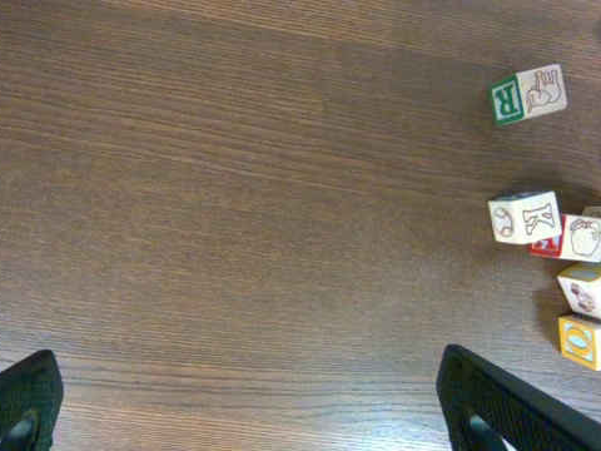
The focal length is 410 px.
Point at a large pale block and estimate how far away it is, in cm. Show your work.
Pixel: (597, 342)
Opposite edges: (599, 321), (599, 370)
Apparent size = 370 − 321 = 49 px
Actual size ≈ 3.3 cm
Depth = focal length × actual size ÷ apparent size = 410 × 3.3 ÷ 49 = 27.6 cm
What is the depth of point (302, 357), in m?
0.295
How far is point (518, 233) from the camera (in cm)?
27.3
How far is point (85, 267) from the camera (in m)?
0.283
